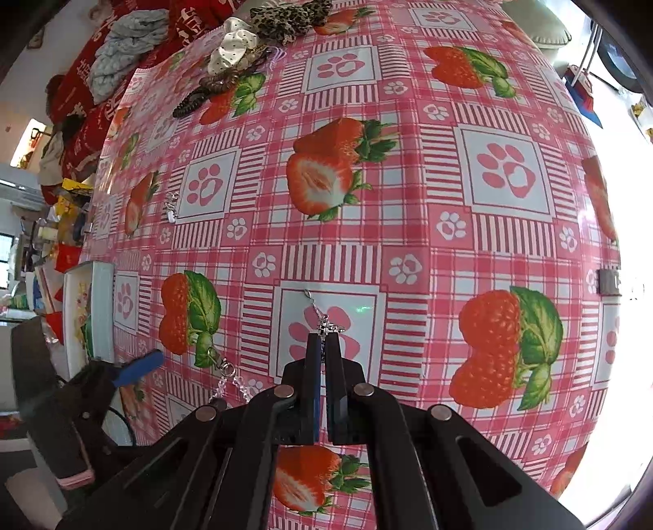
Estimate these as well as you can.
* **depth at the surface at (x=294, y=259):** 0.17 metres
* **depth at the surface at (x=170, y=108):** 0.27 metres
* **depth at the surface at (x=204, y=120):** 0.23 metres
